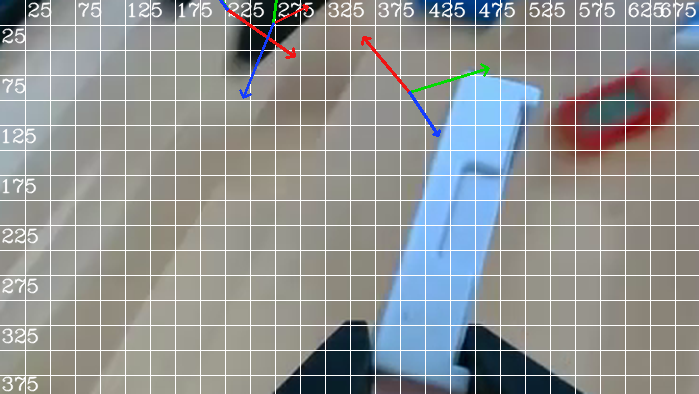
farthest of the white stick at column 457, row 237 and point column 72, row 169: point column 72, row 169
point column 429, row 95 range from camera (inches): 16
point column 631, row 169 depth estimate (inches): 14
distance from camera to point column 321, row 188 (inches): 15
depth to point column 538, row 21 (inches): 17
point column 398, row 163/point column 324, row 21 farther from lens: point column 324, row 21
